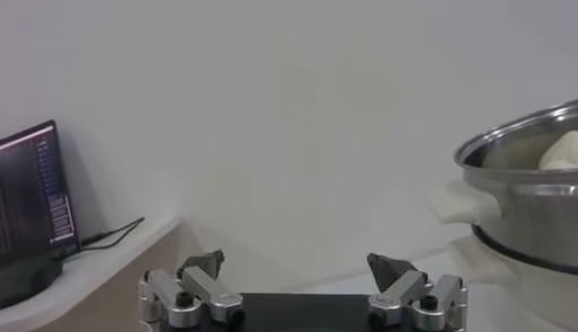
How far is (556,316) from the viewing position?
28.7 cm

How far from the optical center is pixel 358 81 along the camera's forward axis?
2.071ft

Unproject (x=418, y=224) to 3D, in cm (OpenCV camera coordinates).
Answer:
(22.5, 10.2, 64.9)

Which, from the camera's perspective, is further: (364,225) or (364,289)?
(364,225)

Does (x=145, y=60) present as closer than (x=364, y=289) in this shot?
No

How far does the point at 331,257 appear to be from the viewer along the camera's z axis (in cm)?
67.8

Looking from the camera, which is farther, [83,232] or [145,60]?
[83,232]

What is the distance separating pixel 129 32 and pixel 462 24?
0.58 meters

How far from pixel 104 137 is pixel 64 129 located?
87 millimetres

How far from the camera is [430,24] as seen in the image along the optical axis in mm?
603

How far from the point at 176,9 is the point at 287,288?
551 mm

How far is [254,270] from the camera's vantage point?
702mm

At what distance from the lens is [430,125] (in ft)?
2.04

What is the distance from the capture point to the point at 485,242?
0.34m

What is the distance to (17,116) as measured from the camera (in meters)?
0.73

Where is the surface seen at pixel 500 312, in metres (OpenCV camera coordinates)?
(0.260, 0.180, 0.454)

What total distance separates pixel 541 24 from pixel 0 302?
843 mm
